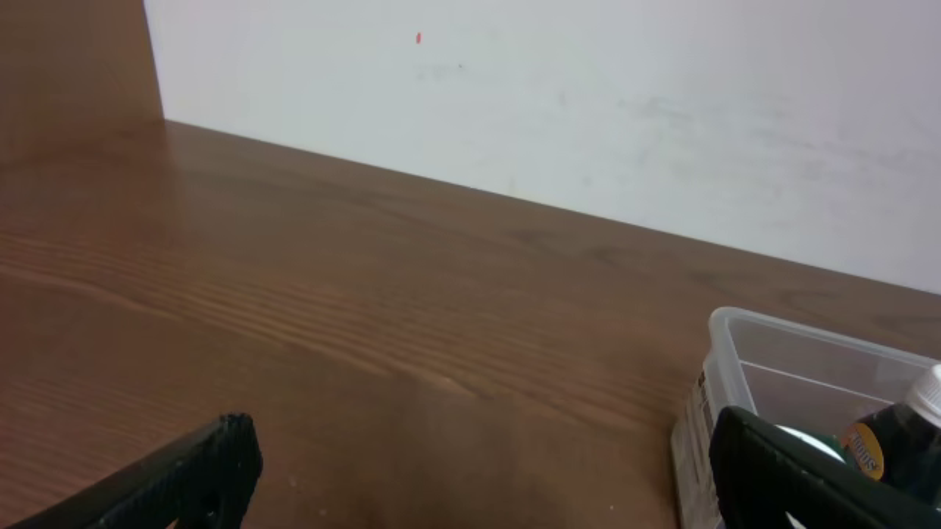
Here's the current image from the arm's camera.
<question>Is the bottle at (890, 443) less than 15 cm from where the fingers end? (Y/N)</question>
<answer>N</answer>
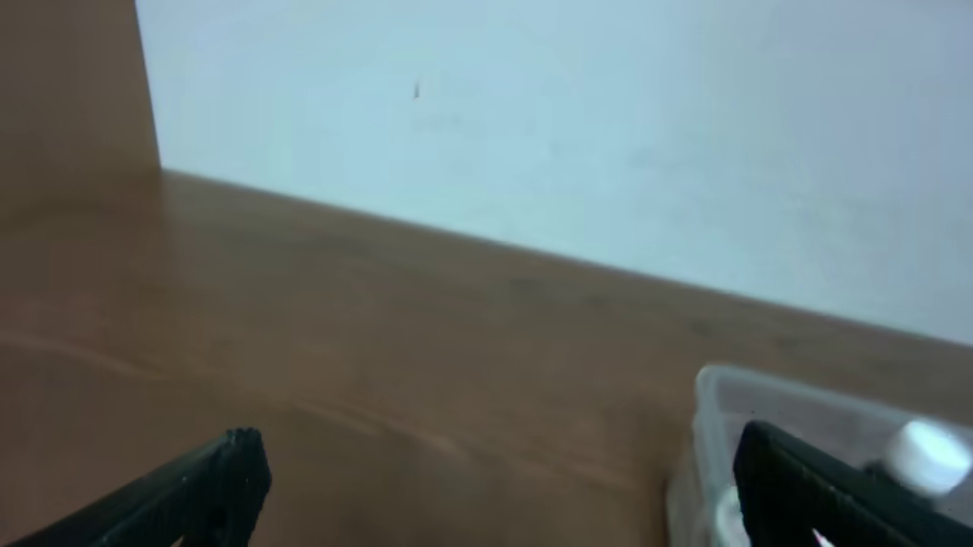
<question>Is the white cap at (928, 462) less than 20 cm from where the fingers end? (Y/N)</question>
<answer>N</answer>
